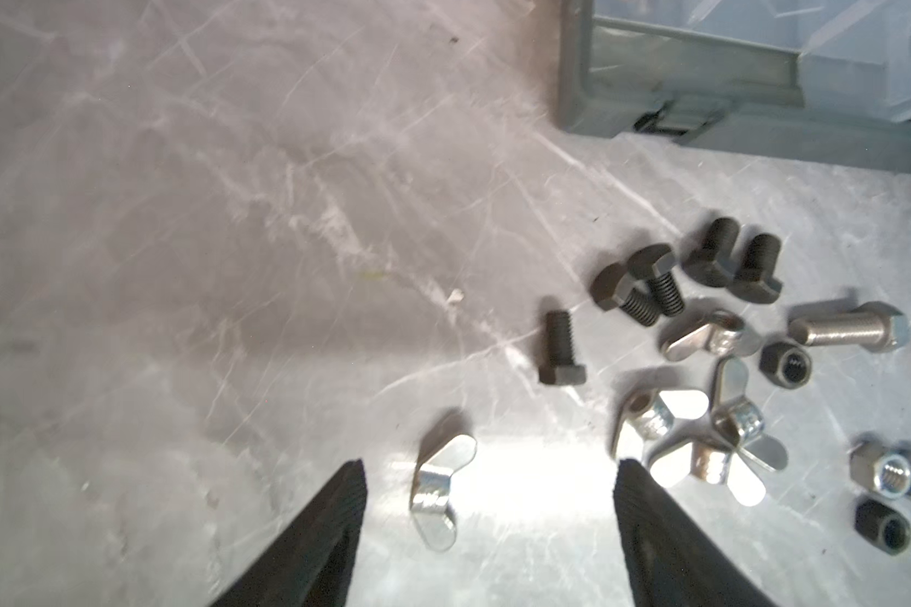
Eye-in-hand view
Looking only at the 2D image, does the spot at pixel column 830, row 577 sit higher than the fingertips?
no
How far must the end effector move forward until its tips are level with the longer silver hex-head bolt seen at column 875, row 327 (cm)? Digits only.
10
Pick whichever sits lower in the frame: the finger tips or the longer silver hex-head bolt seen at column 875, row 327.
the finger tips
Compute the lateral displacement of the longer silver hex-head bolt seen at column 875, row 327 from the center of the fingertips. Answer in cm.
21 to the right
